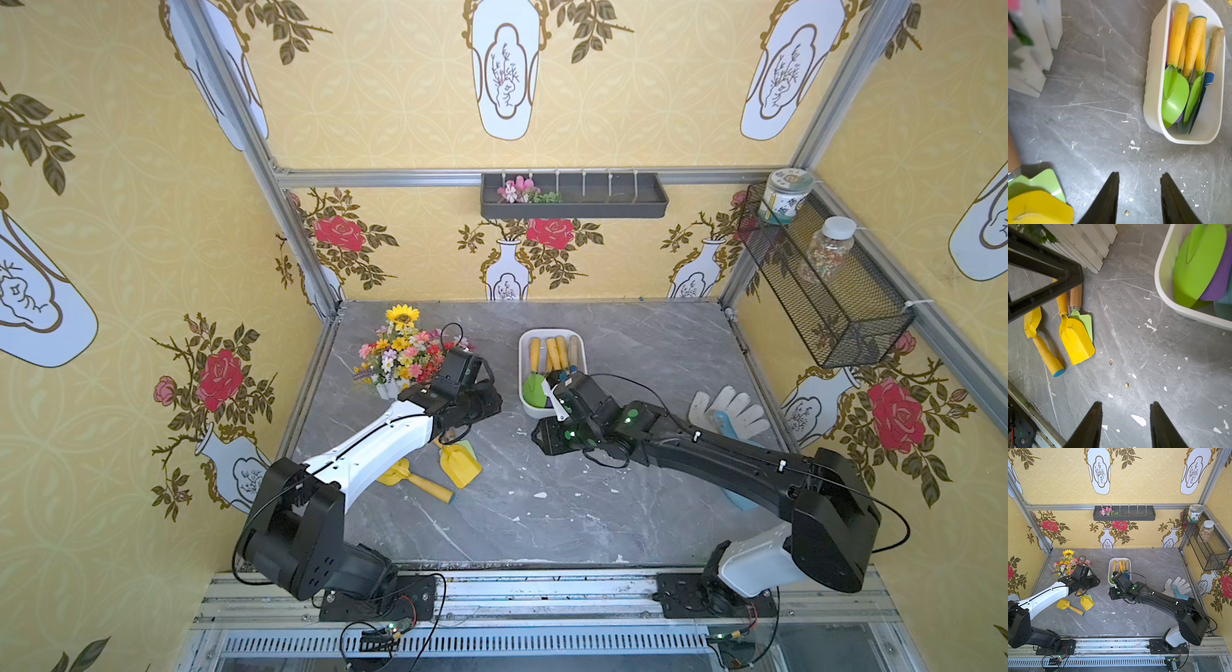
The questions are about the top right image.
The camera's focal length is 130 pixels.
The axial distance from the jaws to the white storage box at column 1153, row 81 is 133 mm.
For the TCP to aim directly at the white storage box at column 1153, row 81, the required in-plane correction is 26 mm right and 35 mm up.
